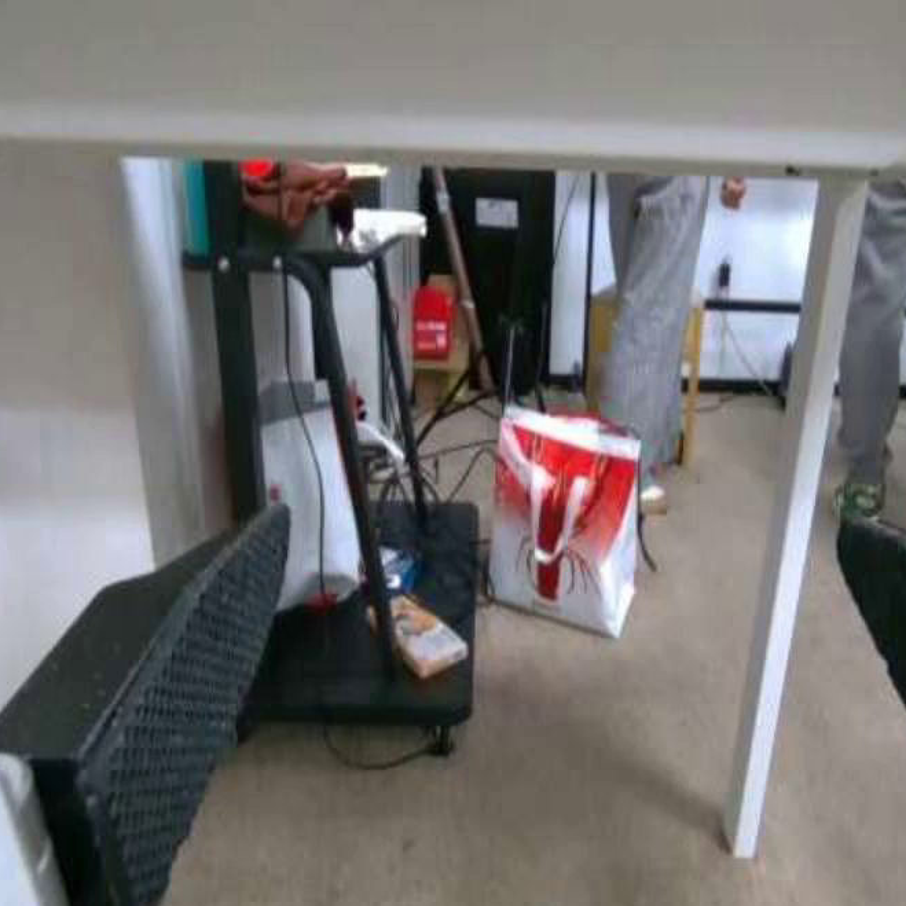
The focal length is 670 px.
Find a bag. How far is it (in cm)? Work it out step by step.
Position in the image: (564, 558)
Edges: (494, 515), (635, 527)
Size in pixels = sqrt((635 - 494)**2 + (527 - 515)**2) = 142 px
Real size ~ 28.1 cm
Distance = focal length * real size / size in pixels = 670 * 28.1 / 142 = 132.6 cm
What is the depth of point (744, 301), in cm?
268.2
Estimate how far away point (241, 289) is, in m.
0.905
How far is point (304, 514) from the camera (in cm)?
108.3
